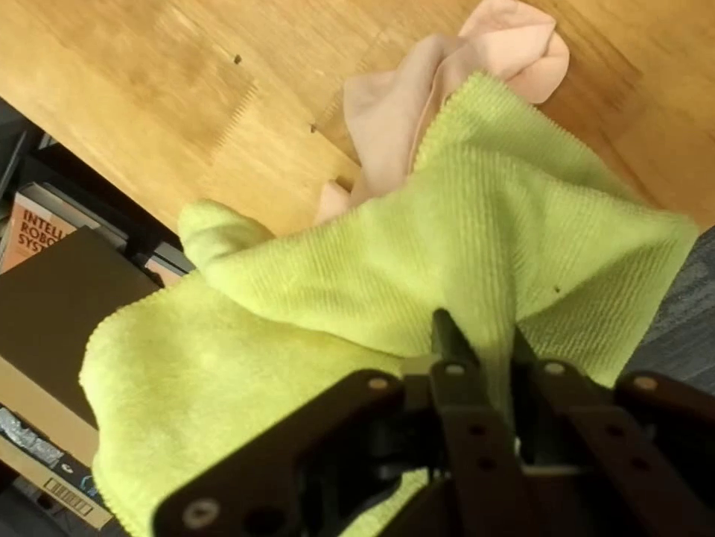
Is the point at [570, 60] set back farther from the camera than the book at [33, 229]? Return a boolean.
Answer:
false
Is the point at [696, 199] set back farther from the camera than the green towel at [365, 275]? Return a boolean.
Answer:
true
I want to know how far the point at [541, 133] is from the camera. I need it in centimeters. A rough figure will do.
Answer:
18 centimeters
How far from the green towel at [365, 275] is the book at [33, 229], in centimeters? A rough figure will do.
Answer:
96 centimeters
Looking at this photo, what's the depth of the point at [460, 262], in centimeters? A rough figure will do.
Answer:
15 centimeters
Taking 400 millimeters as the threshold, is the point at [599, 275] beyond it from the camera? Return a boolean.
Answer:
false
